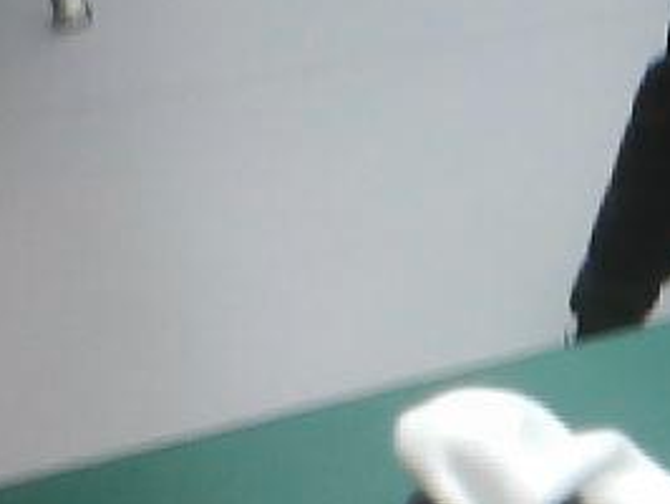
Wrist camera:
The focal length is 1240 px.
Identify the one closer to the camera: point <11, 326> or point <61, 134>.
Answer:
Point <11, 326>
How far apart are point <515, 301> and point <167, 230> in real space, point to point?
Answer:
About 0.6 metres
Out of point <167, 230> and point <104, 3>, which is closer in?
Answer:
Point <167, 230>
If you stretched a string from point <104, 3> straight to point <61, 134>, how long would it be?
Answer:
About 0.5 metres
